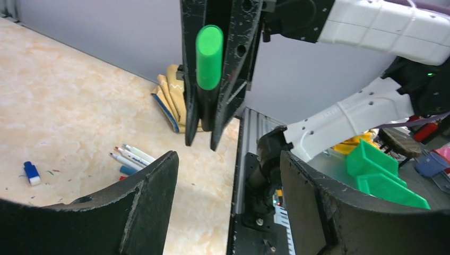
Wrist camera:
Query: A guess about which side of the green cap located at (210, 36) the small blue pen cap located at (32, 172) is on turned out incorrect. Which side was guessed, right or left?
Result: right
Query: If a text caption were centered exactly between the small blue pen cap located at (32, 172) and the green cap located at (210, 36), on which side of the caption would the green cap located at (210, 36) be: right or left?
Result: right
